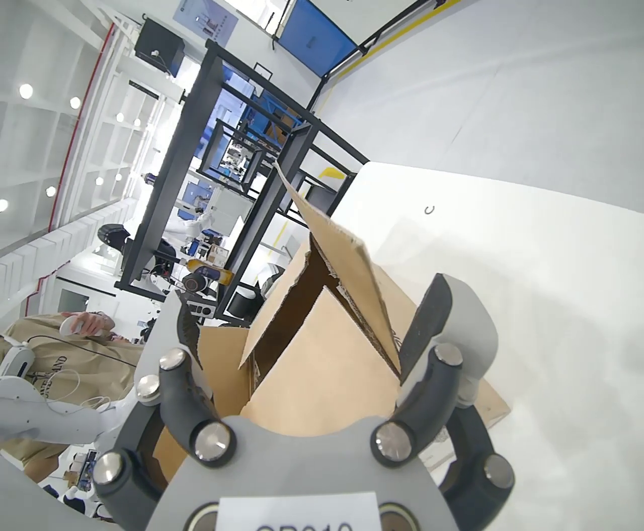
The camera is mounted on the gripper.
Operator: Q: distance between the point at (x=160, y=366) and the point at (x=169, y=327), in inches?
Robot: 0.8 in.
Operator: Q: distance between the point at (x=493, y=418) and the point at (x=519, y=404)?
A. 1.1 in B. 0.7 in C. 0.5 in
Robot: A. 1.1 in
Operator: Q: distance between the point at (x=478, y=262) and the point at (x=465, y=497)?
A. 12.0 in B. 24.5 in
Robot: A. 12.0 in
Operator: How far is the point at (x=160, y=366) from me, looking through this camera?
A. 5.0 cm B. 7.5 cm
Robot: B. 7.5 cm
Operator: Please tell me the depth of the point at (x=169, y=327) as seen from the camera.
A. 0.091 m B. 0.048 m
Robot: A. 0.091 m
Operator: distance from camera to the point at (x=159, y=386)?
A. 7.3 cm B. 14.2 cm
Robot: A. 7.3 cm
